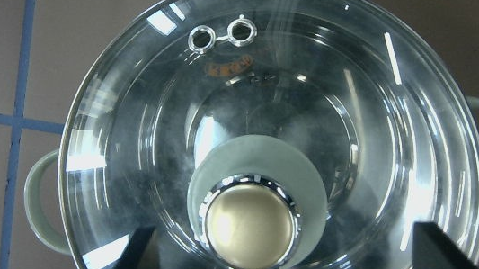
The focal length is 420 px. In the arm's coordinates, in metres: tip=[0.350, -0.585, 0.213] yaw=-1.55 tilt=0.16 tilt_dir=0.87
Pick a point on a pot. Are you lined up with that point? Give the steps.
Pot: pixel (296, 178)
Going straight down, the gripper lands at: (283, 224)
Offset right in the picture ≈ 0.005 m
Offset up in the picture ≈ 0.014 m
Picture right, in the arm's axes = (cos(yaw), sin(yaw)) = (cos(-1.55), sin(-1.55)) = (0.021, -1.000)
Picture up, in the arm's axes = (-sin(yaw), cos(yaw)) = (1.000, 0.021)
Move = offset right × picture right + offset up × picture up = 0.005 × (0.021, -1.000) + 0.014 × (1.000, 0.021) = (0.014, -0.005) m
New position = tip + move = (0.350, -0.585) + (0.014, -0.005) = (0.364, -0.590) m
Length of the move = √(0.014² + (-0.005)²) = 0.015 m
Lined up (within 0.02 m)? 0.015 < 0.02, so yes
